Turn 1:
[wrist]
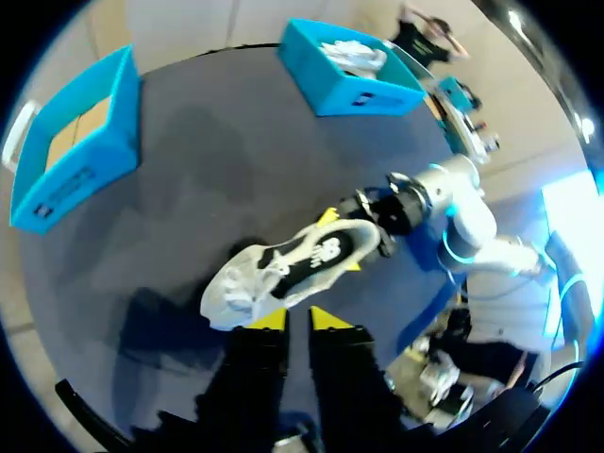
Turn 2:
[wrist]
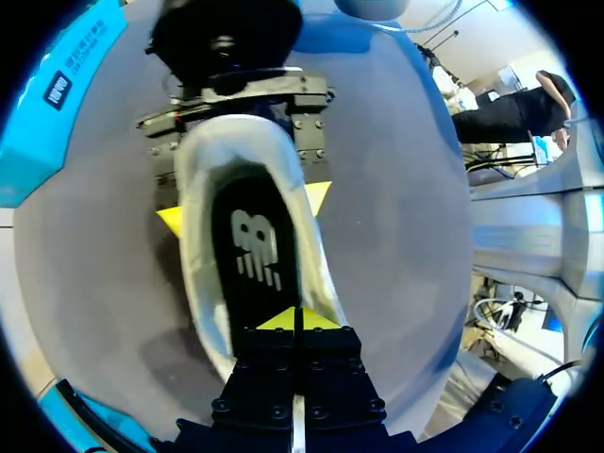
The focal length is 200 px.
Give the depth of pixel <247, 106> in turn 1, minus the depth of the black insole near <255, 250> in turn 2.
236 mm
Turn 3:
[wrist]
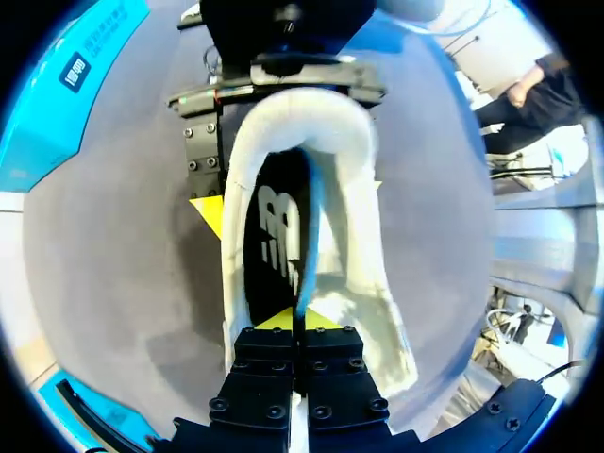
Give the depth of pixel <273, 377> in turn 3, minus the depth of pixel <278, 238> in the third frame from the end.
-291 mm
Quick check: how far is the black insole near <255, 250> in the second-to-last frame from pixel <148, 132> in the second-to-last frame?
111 mm
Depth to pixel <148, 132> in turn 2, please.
88 mm
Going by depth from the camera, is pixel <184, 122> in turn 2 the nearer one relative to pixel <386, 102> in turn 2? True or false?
true
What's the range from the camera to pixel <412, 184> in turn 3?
188 mm
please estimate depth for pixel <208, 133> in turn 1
333 mm
